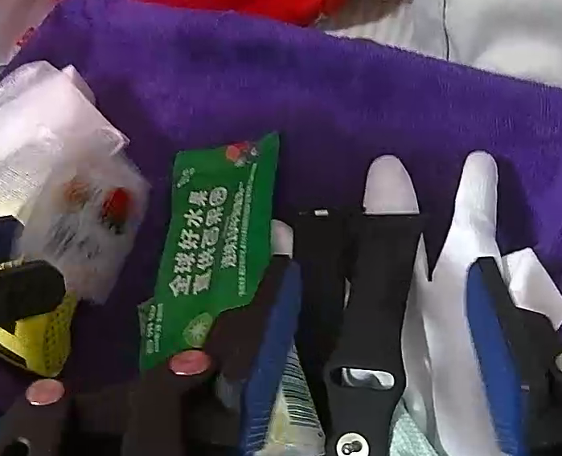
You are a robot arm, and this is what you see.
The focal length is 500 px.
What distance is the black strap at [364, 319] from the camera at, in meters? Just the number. 0.158
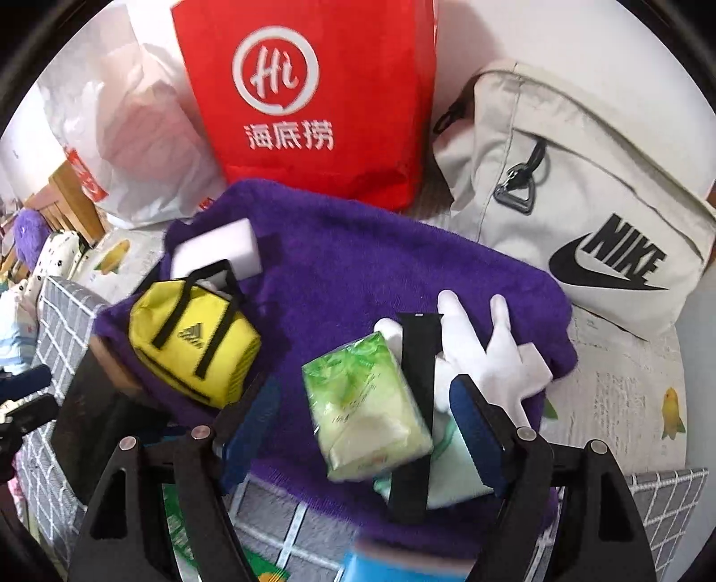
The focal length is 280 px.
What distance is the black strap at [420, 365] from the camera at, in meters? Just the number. 0.162
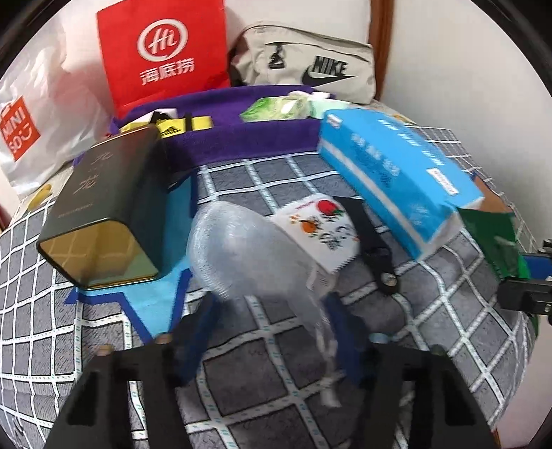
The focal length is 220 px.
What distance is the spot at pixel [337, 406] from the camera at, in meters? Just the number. 0.078
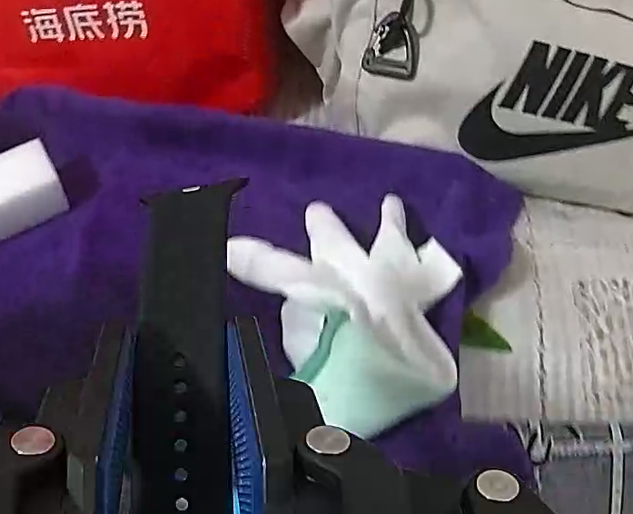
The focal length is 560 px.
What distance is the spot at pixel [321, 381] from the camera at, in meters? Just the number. 0.223
